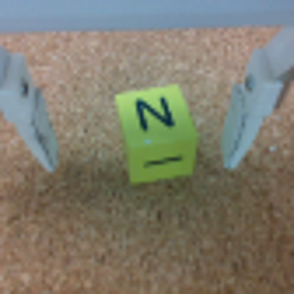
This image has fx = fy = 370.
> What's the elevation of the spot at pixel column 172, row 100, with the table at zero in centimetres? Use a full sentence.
Relative to the table, the height of the spot at pixel column 172, row 100 is 3.5 centimeters.
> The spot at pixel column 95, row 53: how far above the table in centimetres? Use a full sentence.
Measured up from the table, the spot at pixel column 95, row 53 is at 0.0 centimeters.
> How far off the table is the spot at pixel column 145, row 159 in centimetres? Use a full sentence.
Measured up from the table, the spot at pixel column 145, row 159 is at 2.3 centimeters.
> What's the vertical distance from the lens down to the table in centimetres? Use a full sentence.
The camera is 17.4 centimeters above the table.
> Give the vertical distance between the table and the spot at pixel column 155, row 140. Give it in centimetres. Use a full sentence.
The spot at pixel column 155, row 140 is 3.4 centimeters above the table.
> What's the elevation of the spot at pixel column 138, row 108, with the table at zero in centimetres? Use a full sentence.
Relative to the table, the height of the spot at pixel column 138, row 108 is 3.5 centimeters.
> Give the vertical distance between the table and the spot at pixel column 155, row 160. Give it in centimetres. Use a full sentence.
Measured up from the table, the spot at pixel column 155, row 160 is at 1.9 centimeters.
